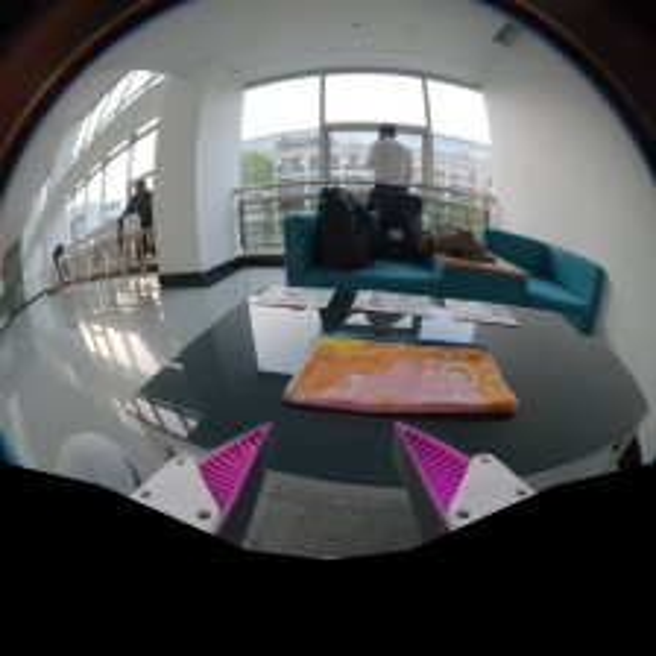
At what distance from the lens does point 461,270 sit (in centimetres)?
97.1

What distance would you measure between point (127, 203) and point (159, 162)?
0.842 metres

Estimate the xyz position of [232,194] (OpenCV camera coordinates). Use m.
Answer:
(-1.200, -1.661, 2.745)

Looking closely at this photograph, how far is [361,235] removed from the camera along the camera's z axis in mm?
1089

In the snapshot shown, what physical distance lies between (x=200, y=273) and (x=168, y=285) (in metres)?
0.590

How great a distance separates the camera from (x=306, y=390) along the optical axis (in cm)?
35.5

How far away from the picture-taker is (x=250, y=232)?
313.3cm

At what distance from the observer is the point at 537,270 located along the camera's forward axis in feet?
4.400

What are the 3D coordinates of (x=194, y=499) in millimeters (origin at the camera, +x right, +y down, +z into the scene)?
(-48, 62, 66)

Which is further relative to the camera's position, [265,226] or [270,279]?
[265,226]

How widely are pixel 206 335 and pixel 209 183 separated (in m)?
2.612

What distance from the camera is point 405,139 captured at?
230.6cm

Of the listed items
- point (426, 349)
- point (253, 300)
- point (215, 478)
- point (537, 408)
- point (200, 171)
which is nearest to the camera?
point (215, 478)

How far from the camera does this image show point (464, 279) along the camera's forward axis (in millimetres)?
983

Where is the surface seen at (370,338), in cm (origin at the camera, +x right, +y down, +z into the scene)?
(8.2, 2.1, 49.6)

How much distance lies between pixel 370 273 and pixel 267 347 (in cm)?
74.1

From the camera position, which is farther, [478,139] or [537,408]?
[478,139]

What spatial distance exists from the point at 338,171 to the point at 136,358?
2.839 meters

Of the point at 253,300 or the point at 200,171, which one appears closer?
the point at 253,300

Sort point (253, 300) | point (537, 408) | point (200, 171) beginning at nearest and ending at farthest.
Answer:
point (537, 408) → point (253, 300) → point (200, 171)

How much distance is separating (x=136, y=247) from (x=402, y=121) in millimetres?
4007

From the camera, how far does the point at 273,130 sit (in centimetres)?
249.5

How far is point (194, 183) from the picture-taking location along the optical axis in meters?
2.080
